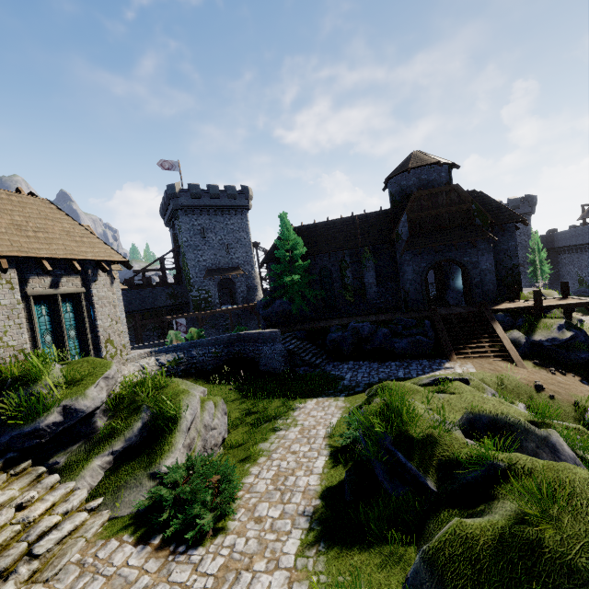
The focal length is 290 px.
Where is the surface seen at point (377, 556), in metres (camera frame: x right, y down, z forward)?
(1.43, 4.49, 5.05)

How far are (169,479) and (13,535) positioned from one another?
2.66 metres

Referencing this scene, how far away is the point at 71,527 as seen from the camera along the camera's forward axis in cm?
579

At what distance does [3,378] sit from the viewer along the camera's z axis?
8375mm

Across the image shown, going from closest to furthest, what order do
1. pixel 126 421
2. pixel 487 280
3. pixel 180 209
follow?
pixel 126 421
pixel 487 280
pixel 180 209

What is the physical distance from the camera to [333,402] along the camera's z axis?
12.9 metres

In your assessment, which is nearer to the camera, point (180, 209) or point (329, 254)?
point (329, 254)

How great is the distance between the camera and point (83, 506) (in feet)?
20.9

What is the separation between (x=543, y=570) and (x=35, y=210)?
18.6 m

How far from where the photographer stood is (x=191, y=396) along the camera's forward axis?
931 cm

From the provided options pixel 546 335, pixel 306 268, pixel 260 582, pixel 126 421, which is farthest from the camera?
pixel 306 268

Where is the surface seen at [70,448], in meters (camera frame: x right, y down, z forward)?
(-5.60, 3.85, 7.36)

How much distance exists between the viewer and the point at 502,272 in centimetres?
2373

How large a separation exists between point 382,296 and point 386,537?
866 inches

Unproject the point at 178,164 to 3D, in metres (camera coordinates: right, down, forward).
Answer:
(-16.01, -17.91, 40.50)

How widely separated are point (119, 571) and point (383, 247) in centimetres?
2515

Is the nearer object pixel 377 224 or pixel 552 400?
pixel 552 400

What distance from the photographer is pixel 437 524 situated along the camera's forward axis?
16.6 ft

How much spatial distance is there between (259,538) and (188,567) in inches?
52.4

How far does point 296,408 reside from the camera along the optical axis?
12.8m

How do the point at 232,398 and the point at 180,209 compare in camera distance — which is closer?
the point at 232,398

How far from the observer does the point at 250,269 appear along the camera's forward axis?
1727 inches

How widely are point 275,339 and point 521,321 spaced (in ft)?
50.8
